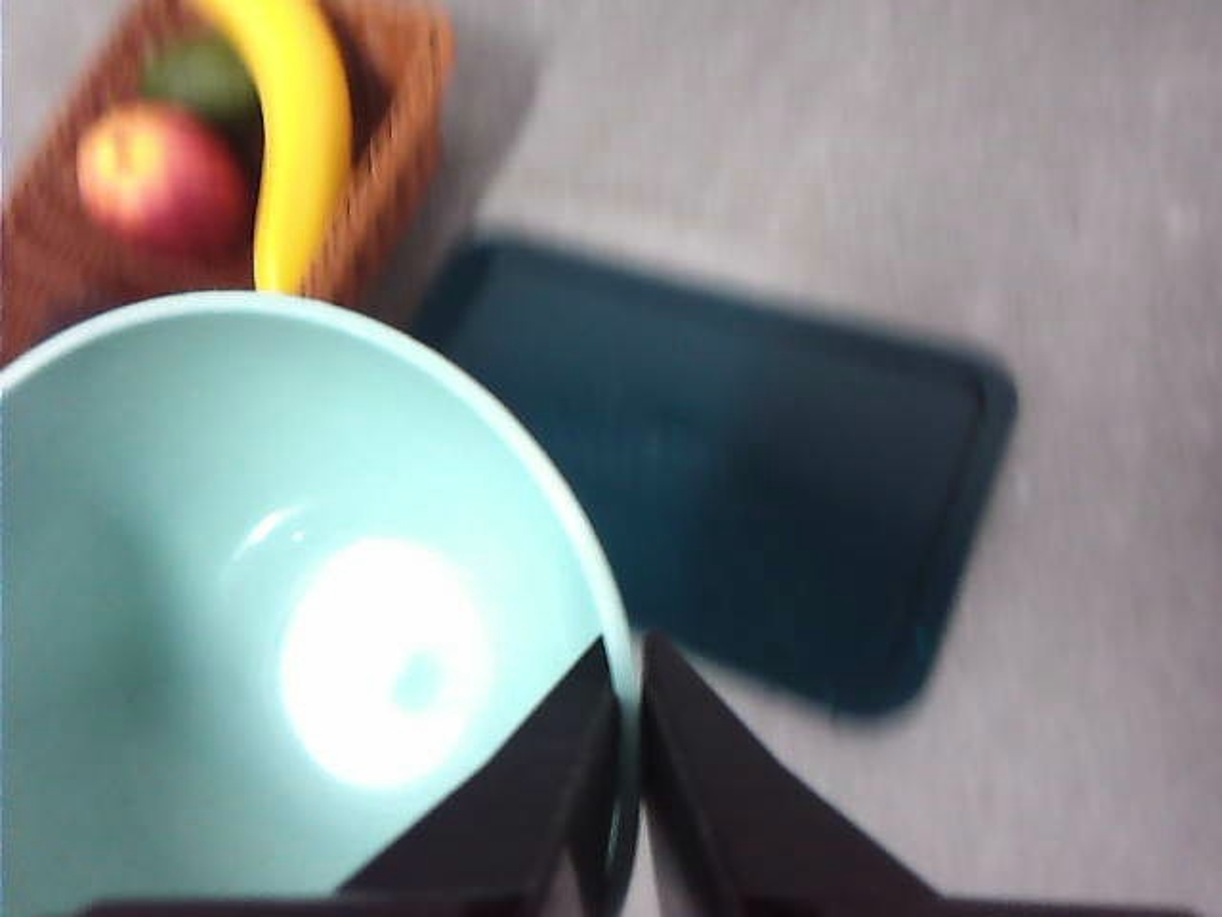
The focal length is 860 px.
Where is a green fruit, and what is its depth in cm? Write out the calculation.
Position in the image: (201, 75)
Opposite edges: (194, 112), (225, 40)
Size in pixels = sqrt((225 - 194)^2 + (112 - 40)^2) = 78 px
Physical size ≈ 3.9 cm
Distance = focal length * physical size / size in pixels = 860 * 3.9 / 78 = 43.0 cm
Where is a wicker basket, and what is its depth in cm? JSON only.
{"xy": [69, 272], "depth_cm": 44.0}
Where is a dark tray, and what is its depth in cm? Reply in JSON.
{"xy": [778, 472], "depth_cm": 35.9}
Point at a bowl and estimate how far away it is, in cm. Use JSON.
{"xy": [302, 574], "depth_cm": 16.7}
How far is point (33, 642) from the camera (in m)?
0.145
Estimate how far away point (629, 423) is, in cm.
37.9
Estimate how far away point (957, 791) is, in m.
0.313
